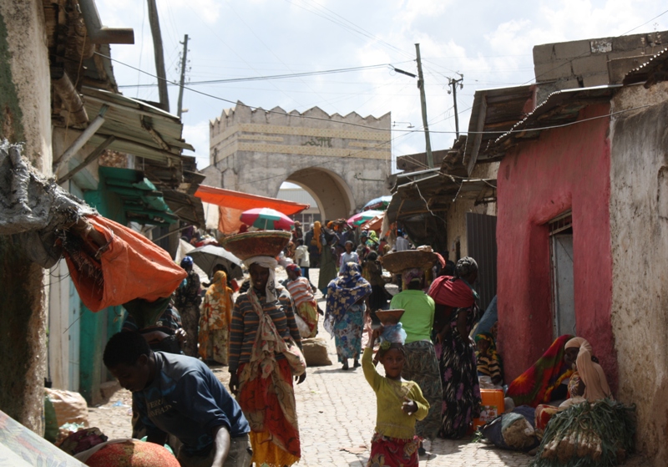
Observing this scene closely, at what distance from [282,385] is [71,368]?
355cm

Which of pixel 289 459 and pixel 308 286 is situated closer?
pixel 289 459

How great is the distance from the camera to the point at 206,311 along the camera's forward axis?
42.8ft

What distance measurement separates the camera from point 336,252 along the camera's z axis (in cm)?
2264

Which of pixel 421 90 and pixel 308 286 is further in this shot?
pixel 421 90

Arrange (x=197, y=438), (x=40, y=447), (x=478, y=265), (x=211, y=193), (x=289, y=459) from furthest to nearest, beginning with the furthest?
(x=211, y=193), (x=478, y=265), (x=289, y=459), (x=197, y=438), (x=40, y=447)

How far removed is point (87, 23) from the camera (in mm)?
5859

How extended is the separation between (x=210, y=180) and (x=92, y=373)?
2504 cm

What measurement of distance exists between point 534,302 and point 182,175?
6609mm

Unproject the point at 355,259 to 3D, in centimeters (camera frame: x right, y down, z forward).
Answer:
(47, 57, 1741)

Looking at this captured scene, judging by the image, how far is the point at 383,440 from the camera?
5.60 metres

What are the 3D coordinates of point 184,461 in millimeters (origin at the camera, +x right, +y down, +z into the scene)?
(-752, 1150, 3982)

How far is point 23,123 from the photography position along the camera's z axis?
4.74m

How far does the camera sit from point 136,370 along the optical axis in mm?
3703

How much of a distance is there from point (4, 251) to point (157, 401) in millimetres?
1414

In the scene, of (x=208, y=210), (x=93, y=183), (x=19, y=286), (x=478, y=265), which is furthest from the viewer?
(x=208, y=210)

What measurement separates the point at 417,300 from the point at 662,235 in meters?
2.48

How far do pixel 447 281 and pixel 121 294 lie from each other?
15.1 feet

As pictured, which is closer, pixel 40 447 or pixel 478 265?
pixel 40 447

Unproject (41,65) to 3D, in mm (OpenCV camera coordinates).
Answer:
(-1941, -1113, 5234)

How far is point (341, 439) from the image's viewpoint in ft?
25.7

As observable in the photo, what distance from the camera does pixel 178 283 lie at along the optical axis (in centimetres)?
491

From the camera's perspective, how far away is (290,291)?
12703 millimetres
